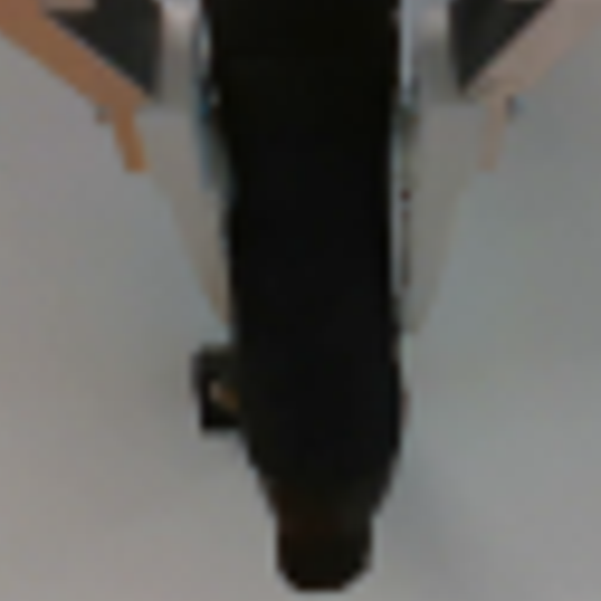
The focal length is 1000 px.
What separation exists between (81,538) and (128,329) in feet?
0.296

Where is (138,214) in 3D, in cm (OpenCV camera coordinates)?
(-5.5, -2.9, 34.5)

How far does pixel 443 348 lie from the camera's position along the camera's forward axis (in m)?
0.375

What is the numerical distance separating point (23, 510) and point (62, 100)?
0.514 ft

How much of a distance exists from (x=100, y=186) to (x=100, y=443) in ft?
0.321

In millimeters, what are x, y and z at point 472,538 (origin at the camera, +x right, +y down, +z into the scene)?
(70, 97, 408)

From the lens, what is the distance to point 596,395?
1.267 feet

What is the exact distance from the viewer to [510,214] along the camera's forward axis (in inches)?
14.15

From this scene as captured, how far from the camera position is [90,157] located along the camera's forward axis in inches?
13.32

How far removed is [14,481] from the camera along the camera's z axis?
0.382m

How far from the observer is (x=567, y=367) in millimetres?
381

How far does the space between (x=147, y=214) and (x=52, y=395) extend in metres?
0.077

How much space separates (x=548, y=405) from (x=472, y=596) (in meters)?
0.091

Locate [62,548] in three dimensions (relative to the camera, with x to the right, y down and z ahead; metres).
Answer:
(-0.091, 0.095, 0.394)

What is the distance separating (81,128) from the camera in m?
0.335

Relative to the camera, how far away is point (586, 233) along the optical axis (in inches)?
14.33

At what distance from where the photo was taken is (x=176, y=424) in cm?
37.4

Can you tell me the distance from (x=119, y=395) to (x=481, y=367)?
0.135m
